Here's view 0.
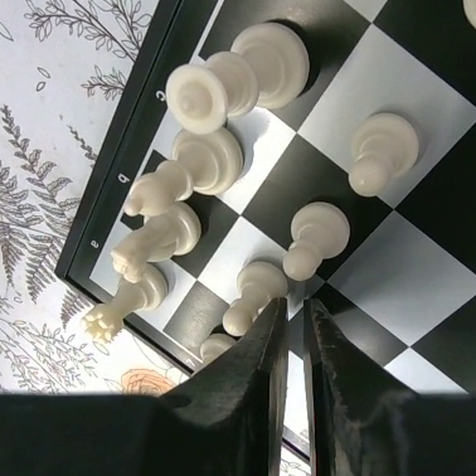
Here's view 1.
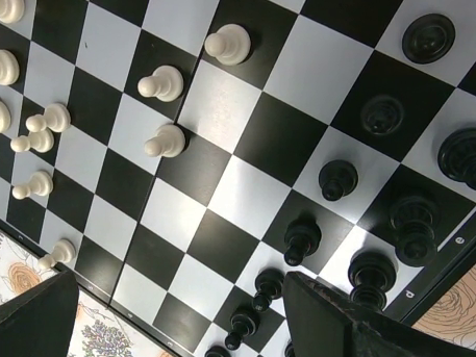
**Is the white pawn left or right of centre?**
left

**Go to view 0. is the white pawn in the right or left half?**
right

